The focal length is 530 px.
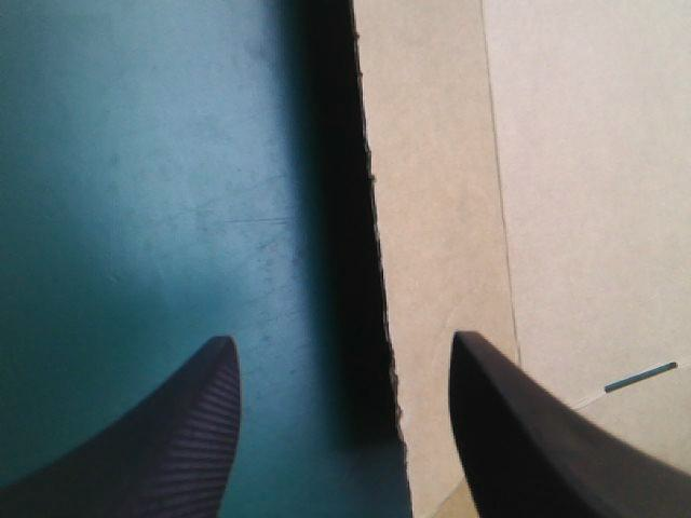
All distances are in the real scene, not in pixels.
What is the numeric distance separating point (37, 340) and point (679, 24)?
1.234 ft

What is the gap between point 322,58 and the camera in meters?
0.224

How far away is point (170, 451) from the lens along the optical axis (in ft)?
0.249

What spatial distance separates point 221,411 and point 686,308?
0.327 metres

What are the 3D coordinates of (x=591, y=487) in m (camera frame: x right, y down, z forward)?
(0.029, 0.030, 0.063)

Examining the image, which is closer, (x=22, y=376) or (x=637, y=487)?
(x=637, y=487)

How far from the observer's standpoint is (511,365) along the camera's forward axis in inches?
3.94

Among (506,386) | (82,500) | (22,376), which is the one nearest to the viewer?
(82,500)

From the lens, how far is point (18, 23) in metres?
0.181

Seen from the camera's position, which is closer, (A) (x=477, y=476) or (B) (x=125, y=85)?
(A) (x=477, y=476)

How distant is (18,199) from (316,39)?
0.127m

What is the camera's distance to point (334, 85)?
22.6 centimetres

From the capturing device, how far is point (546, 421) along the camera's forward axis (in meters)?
0.081

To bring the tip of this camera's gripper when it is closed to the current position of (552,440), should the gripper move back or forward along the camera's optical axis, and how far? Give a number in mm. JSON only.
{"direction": "back", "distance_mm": 45}

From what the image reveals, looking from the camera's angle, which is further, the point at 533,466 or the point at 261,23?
the point at 261,23

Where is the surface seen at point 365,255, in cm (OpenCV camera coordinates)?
(1.1, 1.0, 23.3)

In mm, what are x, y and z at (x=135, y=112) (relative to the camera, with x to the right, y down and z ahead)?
(-74, -43, 194)

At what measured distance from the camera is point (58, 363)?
0.185 metres

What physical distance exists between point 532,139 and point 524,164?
0.047ft

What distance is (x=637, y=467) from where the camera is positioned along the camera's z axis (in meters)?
0.068

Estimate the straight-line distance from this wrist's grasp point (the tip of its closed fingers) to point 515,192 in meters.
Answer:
0.182

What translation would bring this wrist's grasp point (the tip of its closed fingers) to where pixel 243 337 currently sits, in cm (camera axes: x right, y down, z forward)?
(-4.0, 1.0, 9.2)

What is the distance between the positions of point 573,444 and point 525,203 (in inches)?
8.44

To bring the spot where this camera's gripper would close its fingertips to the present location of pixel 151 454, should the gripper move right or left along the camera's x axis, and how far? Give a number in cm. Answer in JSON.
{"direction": "left", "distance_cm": 2.7}

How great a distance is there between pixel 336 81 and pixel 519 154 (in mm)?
107

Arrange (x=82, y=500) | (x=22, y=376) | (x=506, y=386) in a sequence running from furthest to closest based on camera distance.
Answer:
1. (x=22, y=376)
2. (x=506, y=386)
3. (x=82, y=500)

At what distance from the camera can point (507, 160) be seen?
269 millimetres
